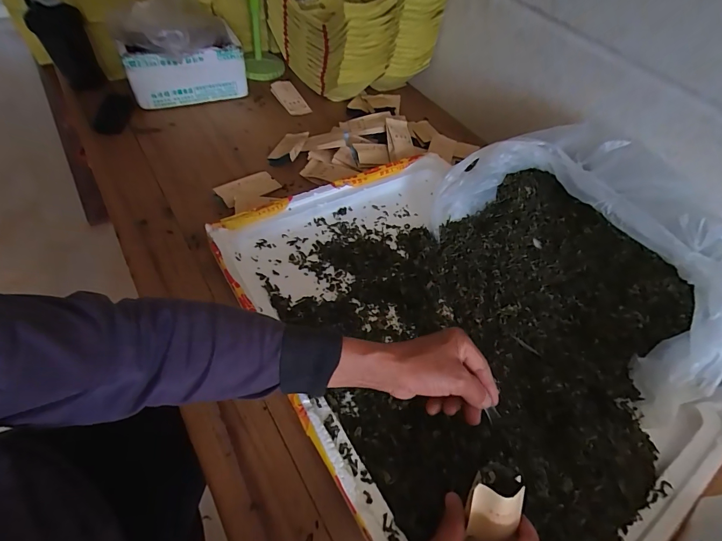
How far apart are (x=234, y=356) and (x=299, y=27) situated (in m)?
0.714

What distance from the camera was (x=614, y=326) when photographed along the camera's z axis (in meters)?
0.481

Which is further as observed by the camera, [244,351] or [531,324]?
[531,324]

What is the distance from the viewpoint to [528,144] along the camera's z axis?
1.757 ft

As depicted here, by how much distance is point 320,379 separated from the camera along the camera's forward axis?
37.0 centimetres

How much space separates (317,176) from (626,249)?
0.526 metres

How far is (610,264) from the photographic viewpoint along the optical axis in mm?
553

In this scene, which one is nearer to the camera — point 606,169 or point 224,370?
point 224,370

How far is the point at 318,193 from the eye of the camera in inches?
23.35

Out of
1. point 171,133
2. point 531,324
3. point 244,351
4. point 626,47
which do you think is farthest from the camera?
point 171,133

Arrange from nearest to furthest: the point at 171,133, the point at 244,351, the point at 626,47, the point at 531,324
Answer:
1. the point at 244,351
2. the point at 531,324
3. the point at 626,47
4. the point at 171,133

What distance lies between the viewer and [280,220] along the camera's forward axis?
1.868 ft

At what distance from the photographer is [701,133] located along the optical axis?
0.517 metres

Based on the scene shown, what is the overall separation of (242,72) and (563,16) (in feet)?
1.975

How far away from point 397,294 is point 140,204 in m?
0.446

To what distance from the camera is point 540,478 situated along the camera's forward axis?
1.169ft

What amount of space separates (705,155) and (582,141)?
0.161m

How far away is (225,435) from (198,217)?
34.6 centimetres

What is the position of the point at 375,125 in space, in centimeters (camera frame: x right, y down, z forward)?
(2.9, -28.8, 73.4)

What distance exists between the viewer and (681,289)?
51.6cm

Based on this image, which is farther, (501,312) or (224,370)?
(501,312)

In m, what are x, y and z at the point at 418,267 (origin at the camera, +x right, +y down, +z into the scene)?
(0.087, -0.004, 0.557)

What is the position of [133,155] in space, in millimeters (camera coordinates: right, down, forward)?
(-403, -204, 655)
